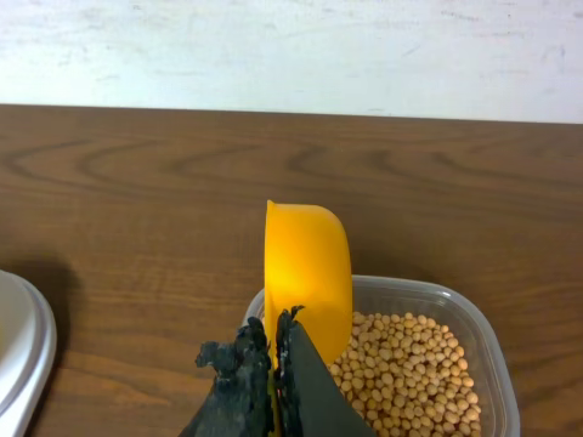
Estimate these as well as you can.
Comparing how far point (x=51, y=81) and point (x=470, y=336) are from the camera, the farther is point (x=51, y=81).
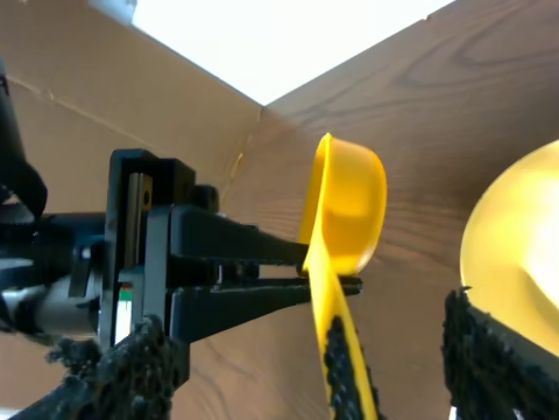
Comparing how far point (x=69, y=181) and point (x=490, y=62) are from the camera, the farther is point (x=69, y=181).
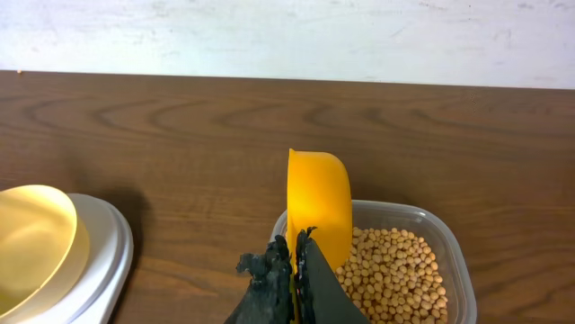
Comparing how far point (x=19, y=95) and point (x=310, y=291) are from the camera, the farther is point (x=19, y=95).
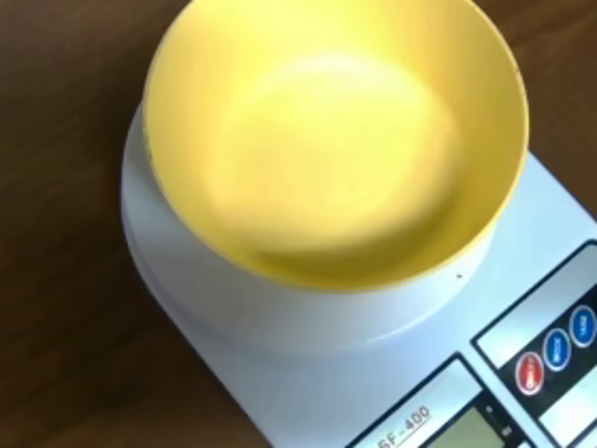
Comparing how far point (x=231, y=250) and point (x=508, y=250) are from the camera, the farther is point (x=508, y=250).
